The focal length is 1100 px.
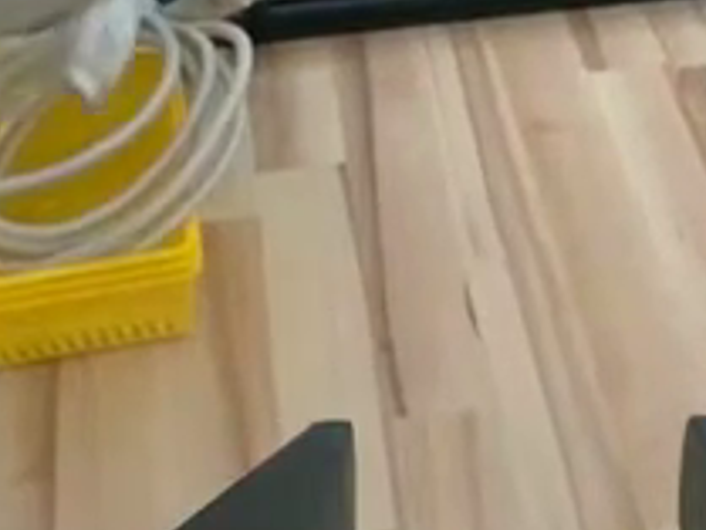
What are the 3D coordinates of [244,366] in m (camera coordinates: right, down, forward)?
(-0.047, 0.045, 0.487)

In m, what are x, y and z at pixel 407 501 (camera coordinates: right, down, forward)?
(0.023, 0.096, 0.440)

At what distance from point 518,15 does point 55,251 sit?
0.318 m

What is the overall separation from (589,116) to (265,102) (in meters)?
0.175

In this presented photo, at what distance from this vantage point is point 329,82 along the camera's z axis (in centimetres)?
60.6

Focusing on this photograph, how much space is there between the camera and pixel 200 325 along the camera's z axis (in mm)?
503

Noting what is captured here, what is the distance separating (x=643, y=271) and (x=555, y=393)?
8.2 cm

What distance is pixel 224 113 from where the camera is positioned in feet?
1.462

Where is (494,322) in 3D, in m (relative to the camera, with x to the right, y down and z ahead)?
(0.065, 0.026, 0.494)

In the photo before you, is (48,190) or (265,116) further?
(265,116)

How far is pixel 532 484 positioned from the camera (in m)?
0.442

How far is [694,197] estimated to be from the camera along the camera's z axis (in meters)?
0.538

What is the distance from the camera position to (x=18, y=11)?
0.385 meters

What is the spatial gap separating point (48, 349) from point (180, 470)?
0.270 feet

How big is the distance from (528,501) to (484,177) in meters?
0.183

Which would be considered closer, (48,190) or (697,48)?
(48,190)

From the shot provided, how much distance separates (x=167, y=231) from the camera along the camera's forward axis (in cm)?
44.8

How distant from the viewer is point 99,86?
39.5 centimetres

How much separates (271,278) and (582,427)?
0.527ft

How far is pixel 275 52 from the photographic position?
625mm
